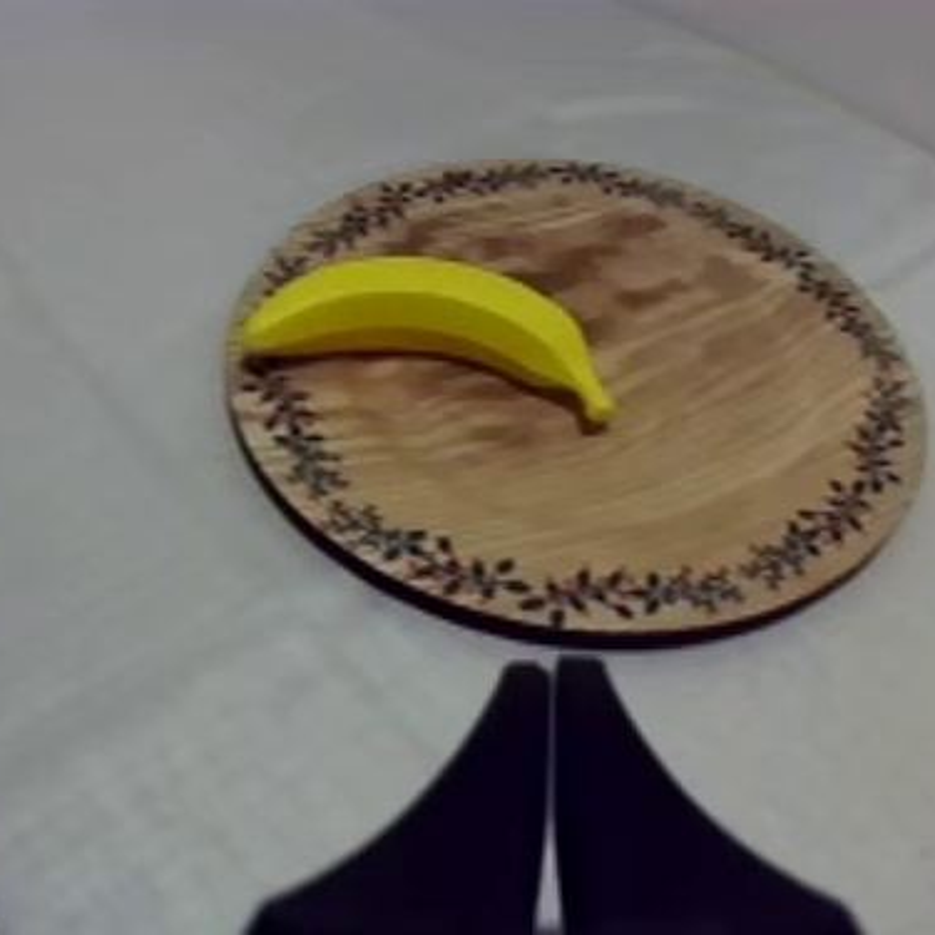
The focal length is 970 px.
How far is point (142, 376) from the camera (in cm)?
37.0
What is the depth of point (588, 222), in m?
0.483
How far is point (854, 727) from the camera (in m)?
0.311
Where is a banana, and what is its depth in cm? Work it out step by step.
Location: (391, 304)
Edges: (276, 292), (588, 355)
Size in the image = √((588 - 276)² + (355 - 292)²) = 318 px
Real size ≈ 12.8 cm
Distance from the camera = focal length · real size / size in the image = 970 · 12.8 / 318 = 39.0 cm
